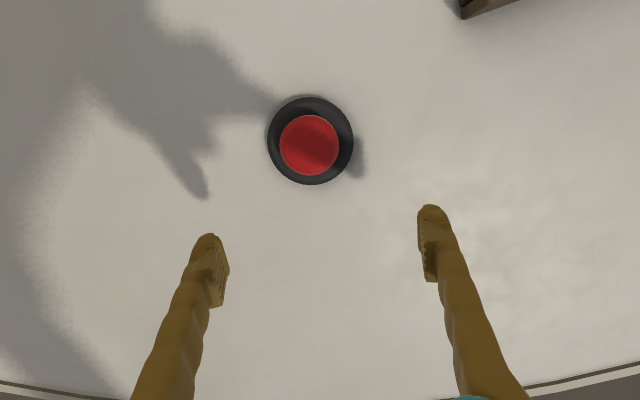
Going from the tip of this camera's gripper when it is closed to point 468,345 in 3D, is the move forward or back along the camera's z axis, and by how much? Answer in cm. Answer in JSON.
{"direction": "back", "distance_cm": 9.8}

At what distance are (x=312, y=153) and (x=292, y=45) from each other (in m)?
0.083

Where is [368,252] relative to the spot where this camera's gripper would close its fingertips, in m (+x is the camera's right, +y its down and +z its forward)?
(0.047, 0.024, 0.078)

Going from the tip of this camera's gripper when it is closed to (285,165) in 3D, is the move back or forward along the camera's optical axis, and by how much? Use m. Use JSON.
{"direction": "forward", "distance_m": 0.040}

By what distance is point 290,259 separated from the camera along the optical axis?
256 millimetres

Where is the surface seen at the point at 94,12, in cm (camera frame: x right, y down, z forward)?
(-16.3, -13.6, 19.1)

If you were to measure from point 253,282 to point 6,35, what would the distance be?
0.273 meters

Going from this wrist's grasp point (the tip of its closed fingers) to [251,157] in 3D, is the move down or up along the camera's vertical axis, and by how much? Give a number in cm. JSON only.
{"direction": "up", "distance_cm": 6.3}

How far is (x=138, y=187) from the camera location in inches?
9.22

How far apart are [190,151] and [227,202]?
53 millimetres

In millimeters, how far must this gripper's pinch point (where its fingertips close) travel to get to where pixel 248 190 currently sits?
93

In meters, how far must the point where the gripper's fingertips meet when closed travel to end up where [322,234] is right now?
0.073

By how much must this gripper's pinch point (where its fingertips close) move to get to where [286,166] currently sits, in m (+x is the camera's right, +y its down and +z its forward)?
(-0.027, -0.054, 0.041)

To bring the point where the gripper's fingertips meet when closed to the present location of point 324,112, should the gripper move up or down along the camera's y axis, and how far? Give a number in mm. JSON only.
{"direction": "up", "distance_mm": 93}

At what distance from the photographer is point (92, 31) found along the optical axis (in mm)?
195

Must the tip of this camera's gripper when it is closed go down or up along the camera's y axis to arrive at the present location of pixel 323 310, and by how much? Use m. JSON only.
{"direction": "down", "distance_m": 0.089}

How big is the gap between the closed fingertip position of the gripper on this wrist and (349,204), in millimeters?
72

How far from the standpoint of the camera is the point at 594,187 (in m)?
0.230

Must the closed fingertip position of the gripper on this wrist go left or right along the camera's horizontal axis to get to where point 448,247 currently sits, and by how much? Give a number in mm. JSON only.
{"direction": "right", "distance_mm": 62}

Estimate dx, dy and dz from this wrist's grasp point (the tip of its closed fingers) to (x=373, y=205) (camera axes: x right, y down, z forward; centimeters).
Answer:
(4.8, -2.2, 6.3)
